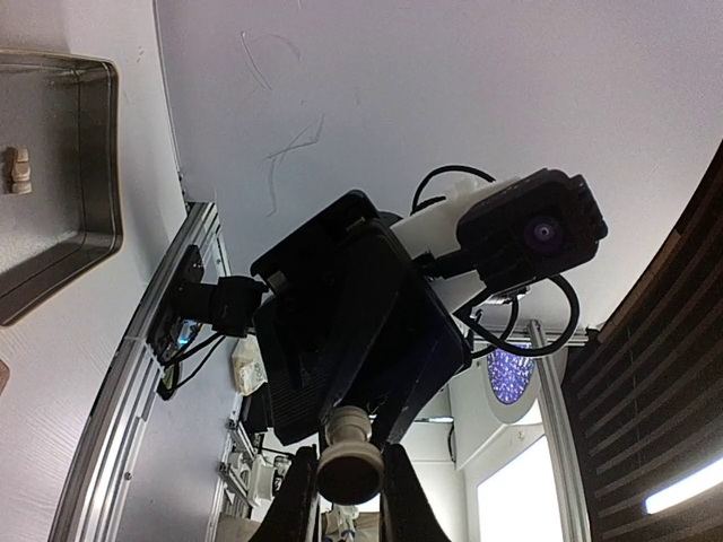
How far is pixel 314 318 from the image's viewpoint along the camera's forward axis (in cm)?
15.0

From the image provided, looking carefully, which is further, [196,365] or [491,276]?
[196,365]

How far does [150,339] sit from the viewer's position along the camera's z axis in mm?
476

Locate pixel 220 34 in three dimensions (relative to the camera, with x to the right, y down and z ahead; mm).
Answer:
(-179, -317, 444)

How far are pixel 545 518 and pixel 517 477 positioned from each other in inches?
26.35

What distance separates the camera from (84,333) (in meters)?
0.34

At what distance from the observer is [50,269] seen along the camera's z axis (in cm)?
27.5

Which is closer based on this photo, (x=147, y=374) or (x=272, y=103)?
(x=147, y=374)

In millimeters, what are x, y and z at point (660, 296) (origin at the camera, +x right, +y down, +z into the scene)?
(1777, 181, 1712)

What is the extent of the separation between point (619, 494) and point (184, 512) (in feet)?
8.17

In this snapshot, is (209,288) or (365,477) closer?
(365,477)

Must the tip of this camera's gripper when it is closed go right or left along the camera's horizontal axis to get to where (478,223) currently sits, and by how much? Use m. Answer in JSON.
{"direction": "right", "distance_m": 0.049}

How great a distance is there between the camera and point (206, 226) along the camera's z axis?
655 mm

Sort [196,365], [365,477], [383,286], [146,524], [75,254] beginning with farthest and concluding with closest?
[196,365] → [146,524] → [75,254] → [383,286] → [365,477]

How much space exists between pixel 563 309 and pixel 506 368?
2775mm

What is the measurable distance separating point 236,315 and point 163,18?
43.4cm

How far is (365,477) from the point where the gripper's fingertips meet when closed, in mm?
17

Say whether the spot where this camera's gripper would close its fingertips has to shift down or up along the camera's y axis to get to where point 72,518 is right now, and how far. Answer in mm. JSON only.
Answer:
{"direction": "down", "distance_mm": 220}

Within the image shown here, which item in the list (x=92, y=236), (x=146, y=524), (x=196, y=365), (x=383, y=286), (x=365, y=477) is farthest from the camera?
(x=196, y=365)

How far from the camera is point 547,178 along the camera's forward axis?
0.12 m

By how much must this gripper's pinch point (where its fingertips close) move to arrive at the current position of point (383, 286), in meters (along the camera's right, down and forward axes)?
(0.012, -0.045, 0.040)

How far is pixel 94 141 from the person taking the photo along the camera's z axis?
0.30 meters

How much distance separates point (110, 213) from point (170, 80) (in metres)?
0.28

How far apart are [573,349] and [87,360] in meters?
3.07

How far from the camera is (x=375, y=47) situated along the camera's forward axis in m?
0.46

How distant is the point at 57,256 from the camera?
11.47 inches

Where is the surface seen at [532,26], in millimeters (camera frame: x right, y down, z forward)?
(249, -326, 416)
